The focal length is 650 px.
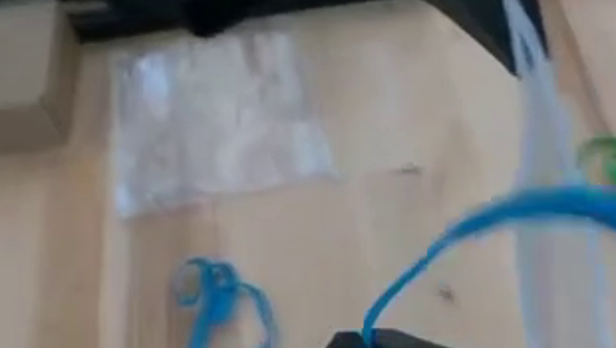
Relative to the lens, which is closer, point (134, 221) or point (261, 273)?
point (261, 273)

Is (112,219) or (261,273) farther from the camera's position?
(112,219)

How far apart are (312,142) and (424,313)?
151 mm

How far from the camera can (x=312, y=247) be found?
418mm

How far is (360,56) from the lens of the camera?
0.513 meters

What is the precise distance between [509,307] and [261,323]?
152 mm

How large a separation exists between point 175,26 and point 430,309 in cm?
31.5

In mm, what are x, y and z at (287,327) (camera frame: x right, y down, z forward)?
(-13, 94, 387)

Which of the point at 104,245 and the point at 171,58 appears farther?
the point at 171,58

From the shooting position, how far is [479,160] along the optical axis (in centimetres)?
44.9

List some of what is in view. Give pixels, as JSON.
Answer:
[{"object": "bright blue rubber band", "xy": [521, 273]}]

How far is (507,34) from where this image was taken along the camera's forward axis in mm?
159

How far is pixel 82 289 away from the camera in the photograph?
16.25 inches

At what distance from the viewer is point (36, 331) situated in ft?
1.304

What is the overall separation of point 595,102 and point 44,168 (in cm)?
40.3

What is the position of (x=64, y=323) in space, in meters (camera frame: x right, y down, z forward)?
(-0.155, 0.095, 0.400)

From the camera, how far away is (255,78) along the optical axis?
0.509m

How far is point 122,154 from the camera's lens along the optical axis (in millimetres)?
475
